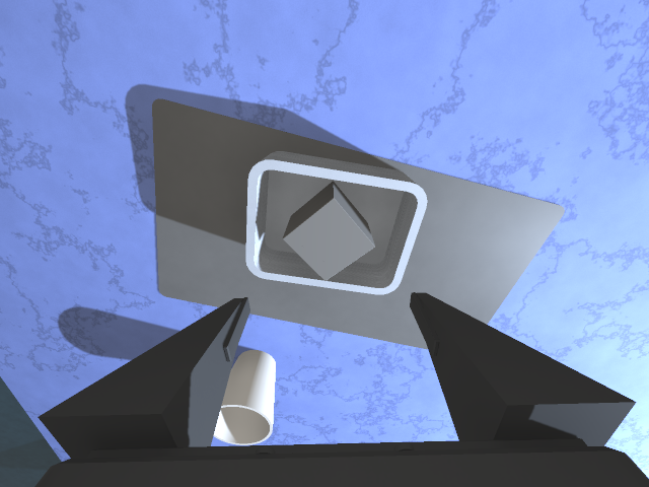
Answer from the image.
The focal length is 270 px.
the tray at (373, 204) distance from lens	0.249 m
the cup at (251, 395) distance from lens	0.283 m
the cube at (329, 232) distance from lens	0.206 m
